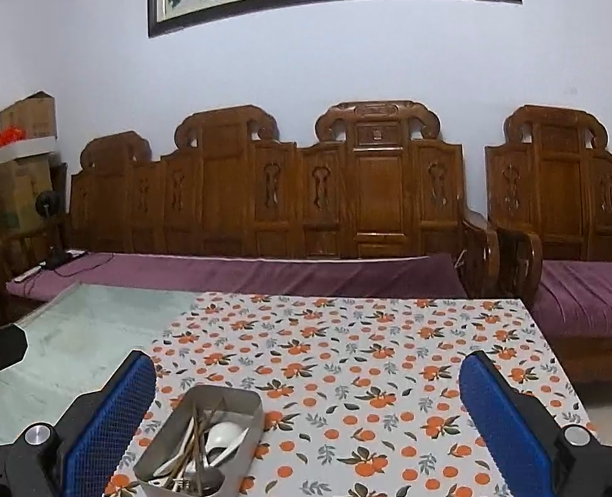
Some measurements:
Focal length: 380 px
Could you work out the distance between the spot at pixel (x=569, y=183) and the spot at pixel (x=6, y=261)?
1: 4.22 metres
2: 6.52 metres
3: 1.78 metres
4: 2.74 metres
4: 2.74 metres
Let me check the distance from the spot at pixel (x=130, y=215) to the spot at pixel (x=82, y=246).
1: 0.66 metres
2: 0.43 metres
2: 0.43 metres
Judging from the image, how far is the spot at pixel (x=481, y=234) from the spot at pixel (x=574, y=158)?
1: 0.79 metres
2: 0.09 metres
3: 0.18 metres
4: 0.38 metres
1: 0.79 metres
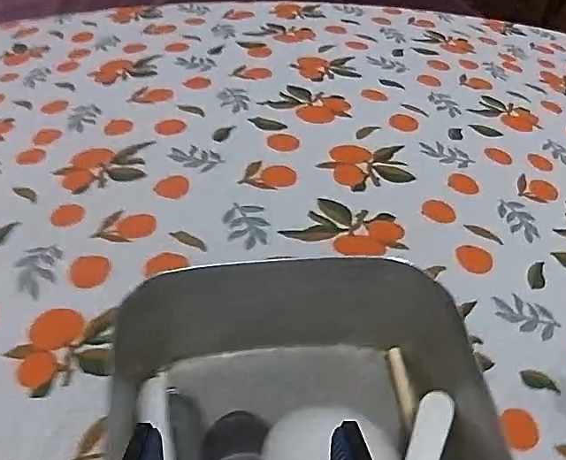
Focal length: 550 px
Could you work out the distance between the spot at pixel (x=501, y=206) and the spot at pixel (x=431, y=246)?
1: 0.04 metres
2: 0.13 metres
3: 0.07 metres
3: 0.07 metres
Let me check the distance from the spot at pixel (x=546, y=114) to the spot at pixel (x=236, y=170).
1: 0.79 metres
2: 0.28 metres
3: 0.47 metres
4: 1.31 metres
2: 0.28 metres
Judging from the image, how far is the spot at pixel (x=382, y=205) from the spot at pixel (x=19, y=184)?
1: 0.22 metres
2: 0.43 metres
1: 0.22 metres
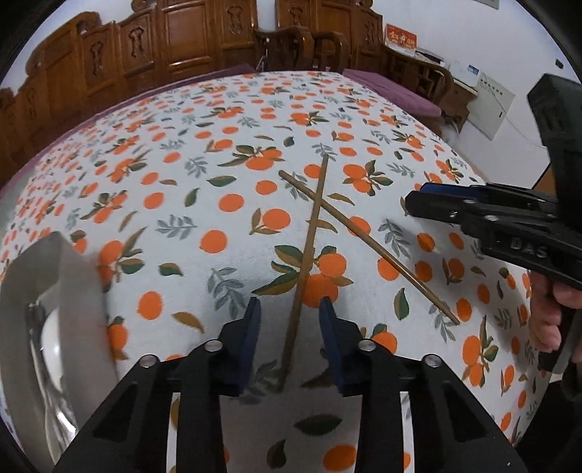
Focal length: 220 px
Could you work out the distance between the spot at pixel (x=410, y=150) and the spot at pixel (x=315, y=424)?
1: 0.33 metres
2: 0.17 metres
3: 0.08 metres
1: 0.33 metres
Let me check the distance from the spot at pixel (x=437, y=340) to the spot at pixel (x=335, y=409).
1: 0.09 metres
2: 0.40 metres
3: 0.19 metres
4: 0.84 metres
1: 0.09 metres
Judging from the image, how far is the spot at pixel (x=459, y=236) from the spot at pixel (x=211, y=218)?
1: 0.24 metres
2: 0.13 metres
1: 0.24 metres
